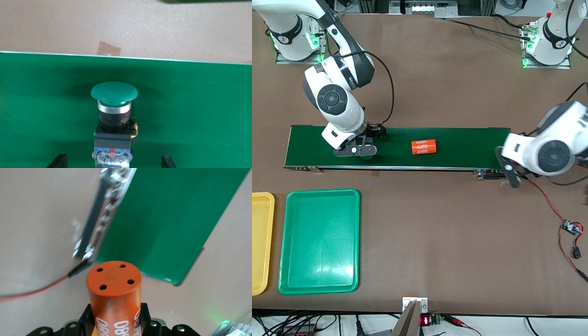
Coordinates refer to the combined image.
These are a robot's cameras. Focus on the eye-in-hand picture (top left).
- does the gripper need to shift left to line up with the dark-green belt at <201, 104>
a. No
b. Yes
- a.
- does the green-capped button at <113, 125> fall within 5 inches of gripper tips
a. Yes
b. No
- a.
